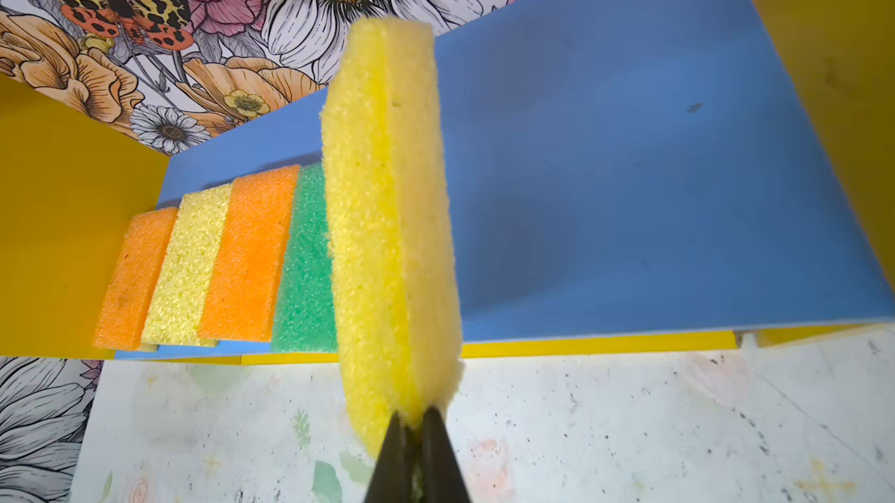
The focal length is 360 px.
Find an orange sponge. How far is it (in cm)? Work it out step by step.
Position in the image: (257, 228)
Edge pixels: (233, 339), (262, 173)
Apparent size = sqrt((262 - 233)^2 + (339 - 173)^2) = 169 px
Actual size ≈ 11.2 cm
Distance from the camera = focal length * actual size / apparent size = 360 * 11.2 / 169 = 23.9 cm
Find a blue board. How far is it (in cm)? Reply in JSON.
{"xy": [650, 208], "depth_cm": 16.0}
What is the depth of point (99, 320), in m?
0.315
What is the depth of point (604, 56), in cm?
19.2
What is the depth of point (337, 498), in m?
0.333
